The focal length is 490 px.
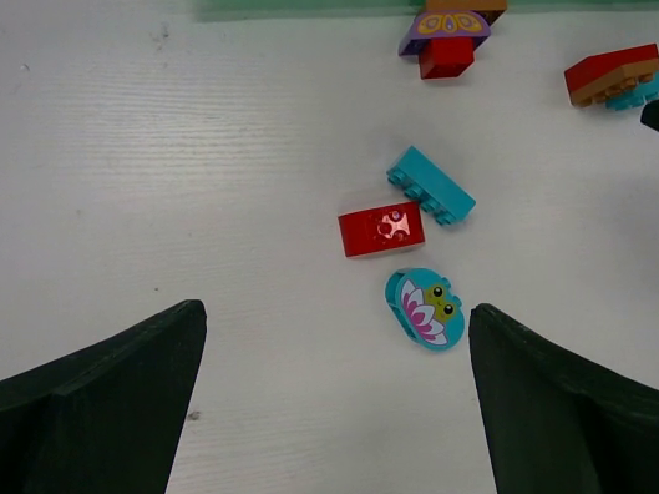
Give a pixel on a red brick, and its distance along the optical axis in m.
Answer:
[381, 228], 0.352 m

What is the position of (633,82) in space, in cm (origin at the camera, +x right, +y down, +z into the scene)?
(21.8, -11.8, 33.9)

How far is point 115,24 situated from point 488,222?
12.28 inches

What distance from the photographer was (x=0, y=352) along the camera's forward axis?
1.099ft

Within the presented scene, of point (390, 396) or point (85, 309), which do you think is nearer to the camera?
point (85, 309)

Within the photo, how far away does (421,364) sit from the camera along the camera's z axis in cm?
37.1

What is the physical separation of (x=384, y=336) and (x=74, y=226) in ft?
0.77

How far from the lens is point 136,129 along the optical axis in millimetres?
351

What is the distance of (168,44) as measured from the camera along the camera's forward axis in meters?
0.35

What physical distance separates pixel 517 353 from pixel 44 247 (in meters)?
0.34

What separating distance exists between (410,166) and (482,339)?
22.9 centimetres

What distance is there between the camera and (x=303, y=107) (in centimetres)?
36.6

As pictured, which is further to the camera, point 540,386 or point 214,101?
point 214,101

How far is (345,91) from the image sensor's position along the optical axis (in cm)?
37.1

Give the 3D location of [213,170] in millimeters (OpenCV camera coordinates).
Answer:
(-83, -55, 357)

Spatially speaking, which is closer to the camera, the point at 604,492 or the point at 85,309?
the point at 604,492

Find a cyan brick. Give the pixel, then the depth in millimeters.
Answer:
(431, 184), 345 millimeters

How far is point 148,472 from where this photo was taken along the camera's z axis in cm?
11.0

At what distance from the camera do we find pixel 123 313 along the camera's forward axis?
34.6cm
